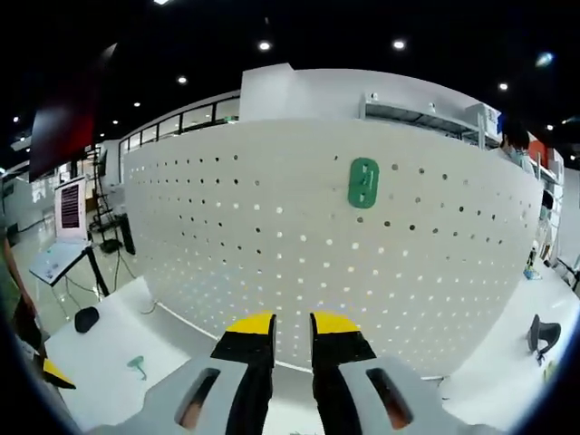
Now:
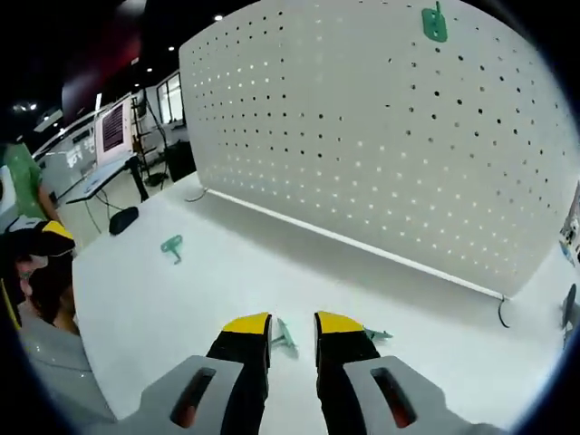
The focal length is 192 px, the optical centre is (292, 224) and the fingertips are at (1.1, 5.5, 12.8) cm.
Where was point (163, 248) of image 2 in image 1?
[129, 365]
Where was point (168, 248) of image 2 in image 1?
[133, 365]
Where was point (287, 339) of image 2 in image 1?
out of view
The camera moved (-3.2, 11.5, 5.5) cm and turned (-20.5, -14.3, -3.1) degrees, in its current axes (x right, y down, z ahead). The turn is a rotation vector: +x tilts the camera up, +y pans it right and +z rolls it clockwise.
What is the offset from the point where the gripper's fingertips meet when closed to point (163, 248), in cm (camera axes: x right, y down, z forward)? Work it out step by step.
In image 1: (129, 365)
Lens distortion: too large to triangulate
Estimated depth: about 26.7 cm
Right of the camera: about -21.7 cm
Down from the camera: about 4.1 cm
From the fingertips = (right, down, depth) - fingertips = (-21.7, 4.1, 26.7) - (1.1, 5.5, 12.8) = (-22.8, -1.4, 13.9) cm
Between the fingers? no
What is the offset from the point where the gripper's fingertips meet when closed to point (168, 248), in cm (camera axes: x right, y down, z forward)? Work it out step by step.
In image 1: (133, 365)
Lens distortion: too large to triangulate
Estimated depth: about 27.3 cm
Right of the camera: about -21.1 cm
Down from the camera: about 4.1 cm
From the fingertips = (right, down, depth) - fingertips = (-21.1, 4.1, 27.3) - (1.1, 5.5, 12.8) = (-22.2, -1.4, 14.5) cm
Between the fingers? no
